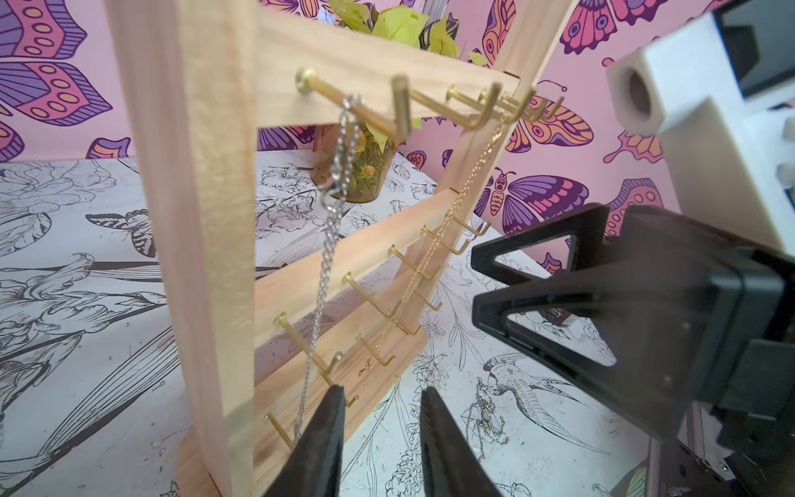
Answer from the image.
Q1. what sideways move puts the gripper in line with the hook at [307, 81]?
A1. left: 1.8 cm

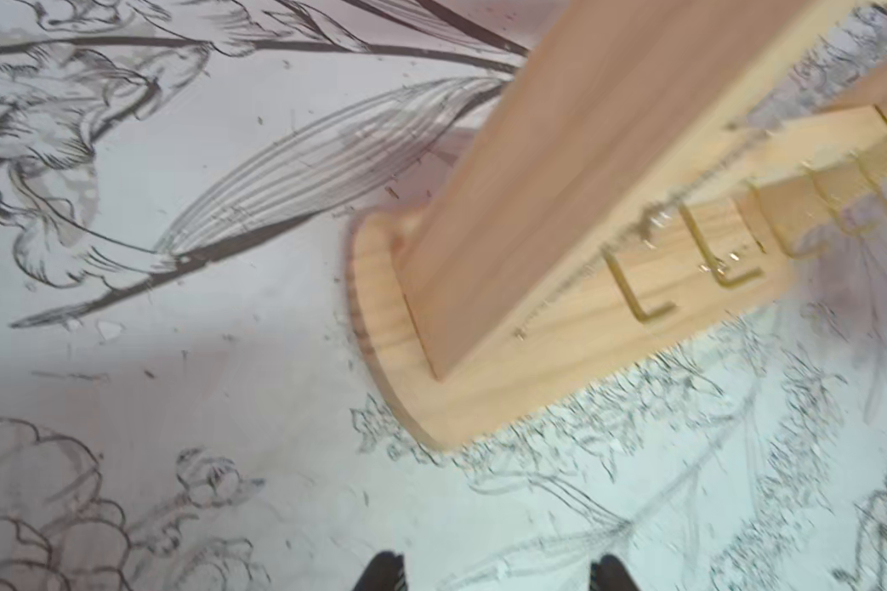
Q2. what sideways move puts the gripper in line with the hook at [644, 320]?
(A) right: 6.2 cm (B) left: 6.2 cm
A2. (A) right: 6.2 cm

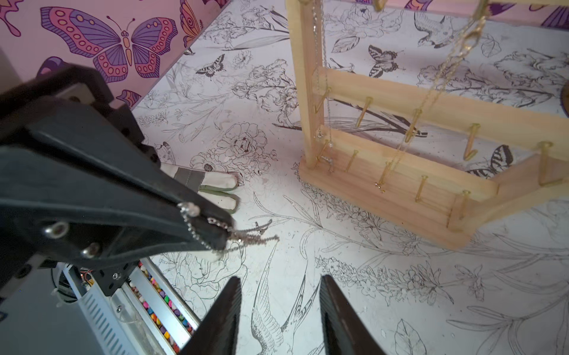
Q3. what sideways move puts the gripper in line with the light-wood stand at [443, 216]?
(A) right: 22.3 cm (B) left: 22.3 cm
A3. (A) right: 22.3 cm

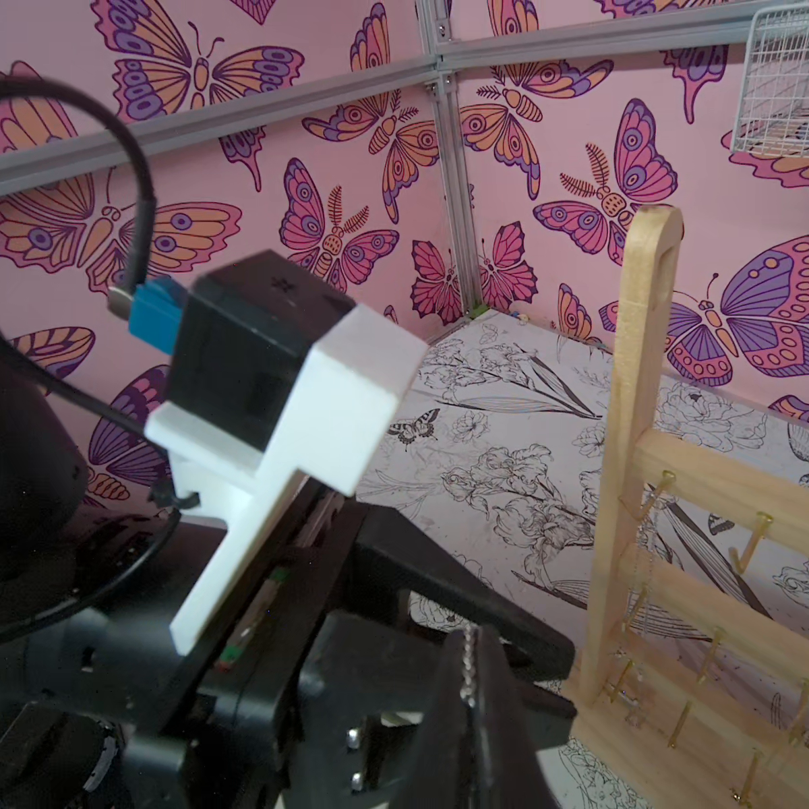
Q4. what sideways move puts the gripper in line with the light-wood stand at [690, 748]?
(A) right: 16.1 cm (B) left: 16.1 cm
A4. (A) right: 16.1 cm

